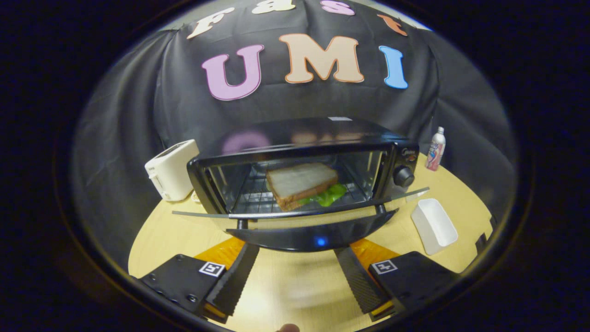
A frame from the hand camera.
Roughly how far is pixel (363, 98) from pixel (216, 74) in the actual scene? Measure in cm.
68.8 cm

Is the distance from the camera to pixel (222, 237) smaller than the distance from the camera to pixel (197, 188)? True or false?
false

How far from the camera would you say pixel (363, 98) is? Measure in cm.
57.9 cm

